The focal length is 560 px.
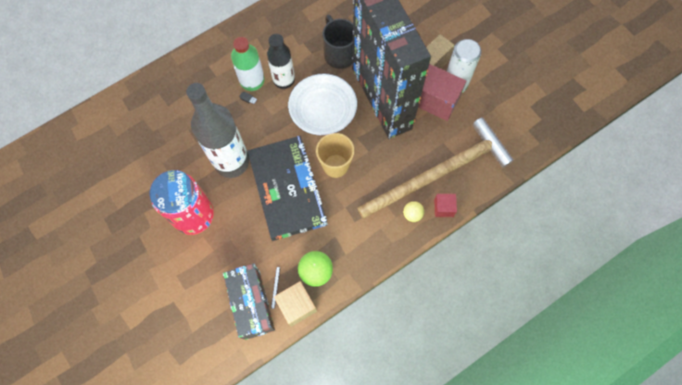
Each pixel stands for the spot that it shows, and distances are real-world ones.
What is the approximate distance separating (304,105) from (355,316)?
0.95 metres

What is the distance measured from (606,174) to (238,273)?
1.58 m

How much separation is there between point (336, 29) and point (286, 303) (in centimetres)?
60.1

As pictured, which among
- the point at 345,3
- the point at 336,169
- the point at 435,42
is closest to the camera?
the point at 336,169

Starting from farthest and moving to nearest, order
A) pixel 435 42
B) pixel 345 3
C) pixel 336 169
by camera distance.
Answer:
pixel 345 3
pixel 435 42
pixel 336 169

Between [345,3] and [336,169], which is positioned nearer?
[336,169]

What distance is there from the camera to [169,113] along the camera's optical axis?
1.21 metres

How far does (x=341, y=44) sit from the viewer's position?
49.49 inches

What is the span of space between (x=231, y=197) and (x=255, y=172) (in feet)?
0.24

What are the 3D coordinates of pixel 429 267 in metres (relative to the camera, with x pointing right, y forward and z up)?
(0.310, 1.970, -0.261)

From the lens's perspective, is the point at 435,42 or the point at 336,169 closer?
the point at 336,169

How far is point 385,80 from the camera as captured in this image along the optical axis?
103.3 cm

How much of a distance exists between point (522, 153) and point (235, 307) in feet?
2.16

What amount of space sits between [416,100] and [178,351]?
654 mm

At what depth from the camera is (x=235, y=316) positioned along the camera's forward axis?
1.00 m

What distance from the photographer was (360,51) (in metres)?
1.11

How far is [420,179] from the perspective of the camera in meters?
1.13

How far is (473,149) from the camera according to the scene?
1148mm

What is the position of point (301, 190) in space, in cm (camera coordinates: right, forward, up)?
(-7.9, 112.1, 0.5)

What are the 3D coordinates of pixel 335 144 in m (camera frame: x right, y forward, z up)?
(-0.010, 1.133, 0.097)

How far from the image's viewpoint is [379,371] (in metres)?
1.86

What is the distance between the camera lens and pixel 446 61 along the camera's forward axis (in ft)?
4.03
